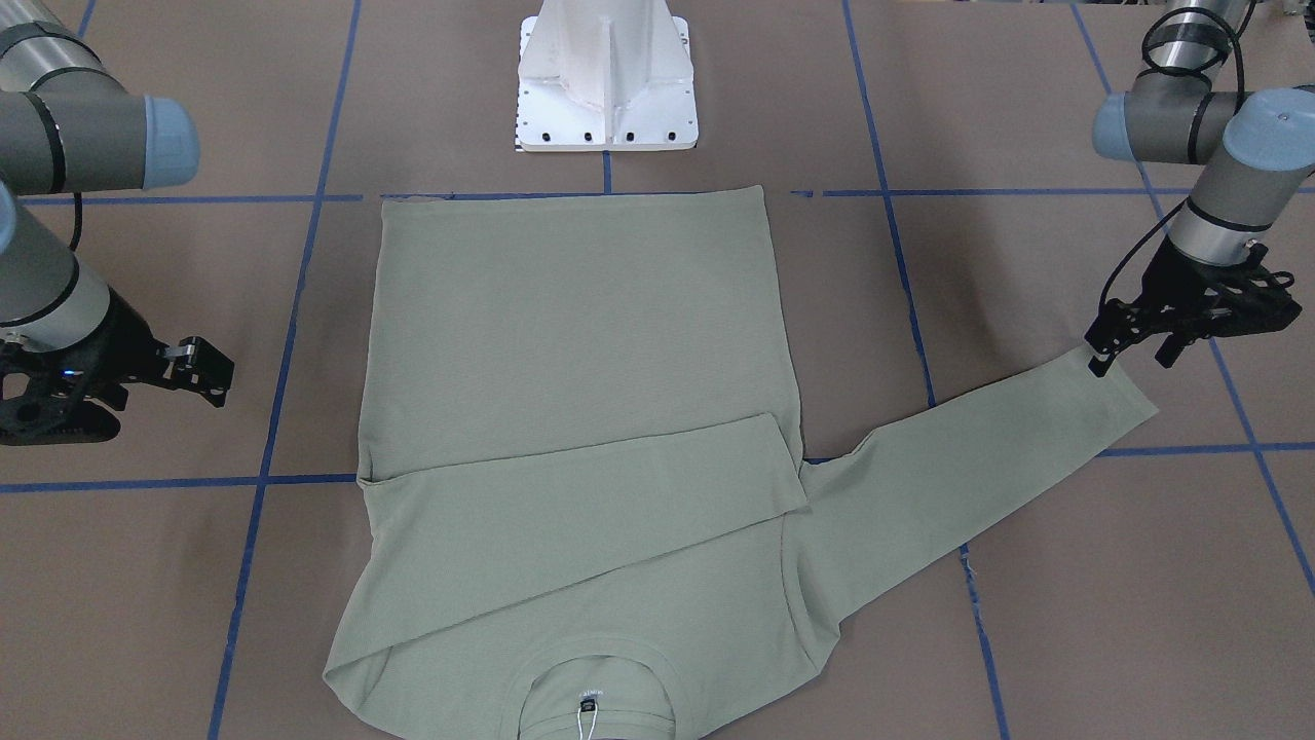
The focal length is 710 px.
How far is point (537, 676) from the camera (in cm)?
73.0
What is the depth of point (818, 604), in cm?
76.7
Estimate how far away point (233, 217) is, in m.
0.962
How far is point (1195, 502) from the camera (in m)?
0.848
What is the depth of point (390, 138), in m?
1.021
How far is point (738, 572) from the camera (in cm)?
78.8
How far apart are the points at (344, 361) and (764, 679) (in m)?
0.619
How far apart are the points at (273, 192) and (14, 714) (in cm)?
65.5
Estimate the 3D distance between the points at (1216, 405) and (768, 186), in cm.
64.5
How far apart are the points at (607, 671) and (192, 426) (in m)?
0.563
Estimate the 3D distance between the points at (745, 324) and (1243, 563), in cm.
63.8
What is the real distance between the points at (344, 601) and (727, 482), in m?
0.437
